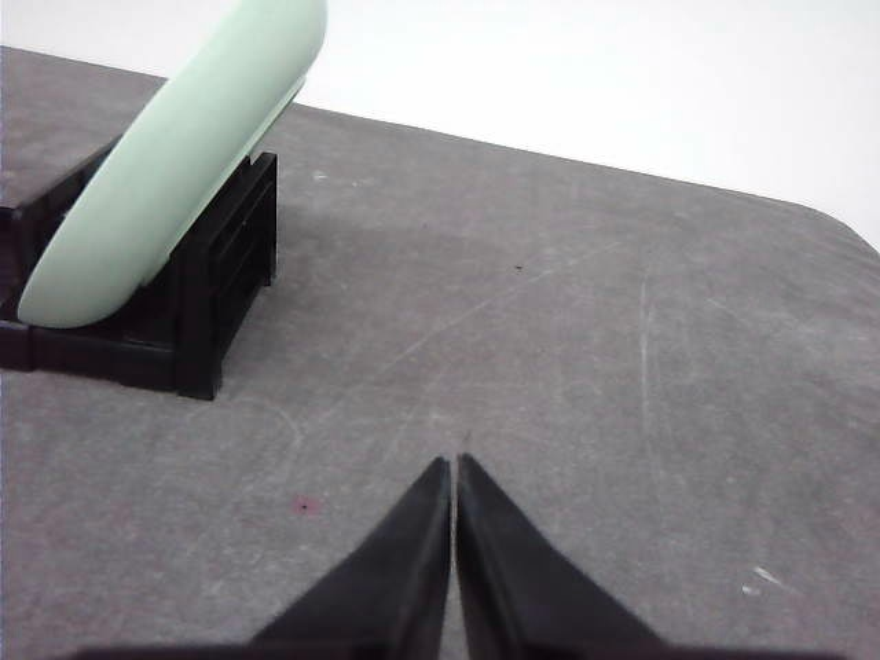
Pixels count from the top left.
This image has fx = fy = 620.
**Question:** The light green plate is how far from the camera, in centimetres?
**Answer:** 20 centimeters

